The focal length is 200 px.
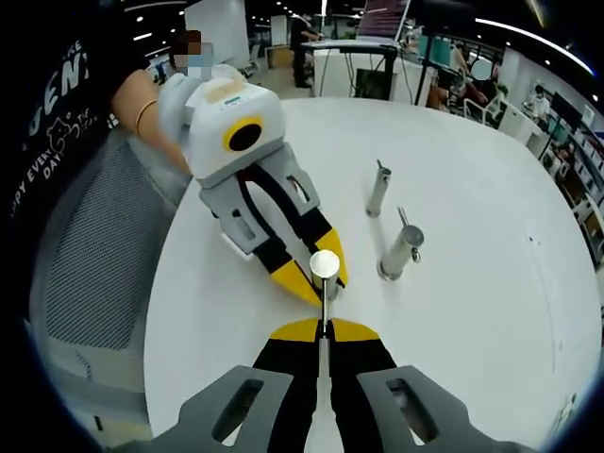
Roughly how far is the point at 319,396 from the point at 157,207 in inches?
12.47

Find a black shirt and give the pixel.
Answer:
(42, 117)

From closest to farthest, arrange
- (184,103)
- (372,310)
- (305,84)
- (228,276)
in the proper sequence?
(184,103) < (372,310) < (228,276) < (305,84)

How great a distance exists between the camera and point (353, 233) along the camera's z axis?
0.213 metres

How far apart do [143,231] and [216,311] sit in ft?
0.542

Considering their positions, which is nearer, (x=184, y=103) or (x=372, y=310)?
(x=184, y=103)

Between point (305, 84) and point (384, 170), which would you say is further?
point (305, 84)

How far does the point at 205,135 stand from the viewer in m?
0.086

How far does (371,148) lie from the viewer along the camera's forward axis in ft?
1.004

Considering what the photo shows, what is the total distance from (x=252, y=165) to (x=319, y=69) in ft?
6.198

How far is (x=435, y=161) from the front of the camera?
293mm

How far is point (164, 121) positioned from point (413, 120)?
0.496 meters

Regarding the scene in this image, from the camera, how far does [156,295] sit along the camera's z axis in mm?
169

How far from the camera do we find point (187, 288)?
0.582ft

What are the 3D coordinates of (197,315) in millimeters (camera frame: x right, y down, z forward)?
(-117, 86, 162)

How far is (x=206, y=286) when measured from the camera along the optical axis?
0.180m

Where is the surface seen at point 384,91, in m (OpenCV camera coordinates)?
(0.282, -0.563, 0.629)

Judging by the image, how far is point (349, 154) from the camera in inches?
11.63
